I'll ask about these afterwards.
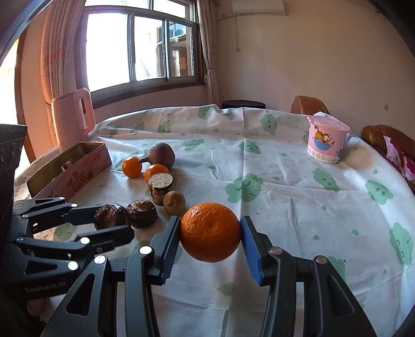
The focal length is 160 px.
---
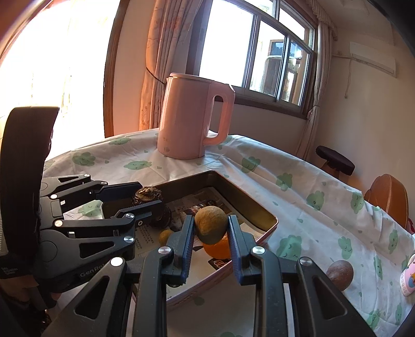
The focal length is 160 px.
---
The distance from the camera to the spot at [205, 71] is 41.3 inches.
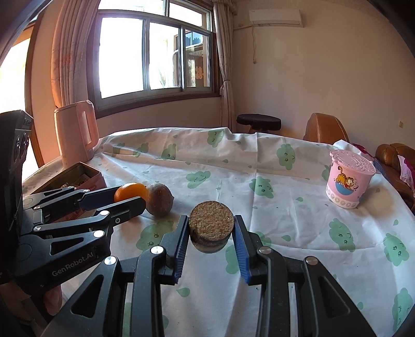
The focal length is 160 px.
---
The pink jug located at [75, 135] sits 14.5 inches from the camera.
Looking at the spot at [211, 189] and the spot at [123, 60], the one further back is the spot at [123, 60].
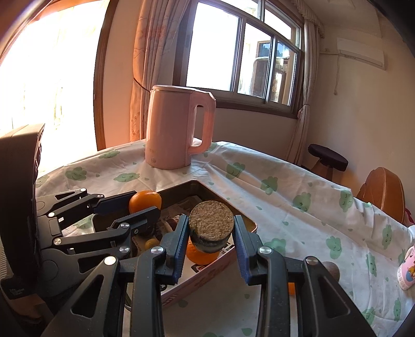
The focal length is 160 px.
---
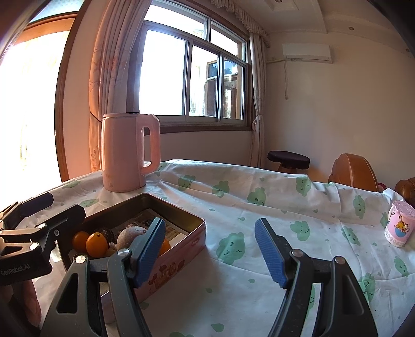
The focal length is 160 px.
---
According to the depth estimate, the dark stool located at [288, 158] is 70.5 inches from the camera.
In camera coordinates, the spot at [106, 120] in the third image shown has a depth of 40.8 inches.
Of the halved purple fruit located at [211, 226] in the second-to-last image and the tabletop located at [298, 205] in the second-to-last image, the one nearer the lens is the halved purple fruit.
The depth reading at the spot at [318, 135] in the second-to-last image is 75.4 inches.
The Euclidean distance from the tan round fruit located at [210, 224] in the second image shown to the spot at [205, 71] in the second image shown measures 50.8 inches.
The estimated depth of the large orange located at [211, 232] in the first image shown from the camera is 3.9 inches.
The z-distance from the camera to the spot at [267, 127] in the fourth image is 66.3 inches.
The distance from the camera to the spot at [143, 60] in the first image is 49.0 inches.
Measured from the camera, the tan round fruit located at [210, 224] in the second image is 4.1 inches away.
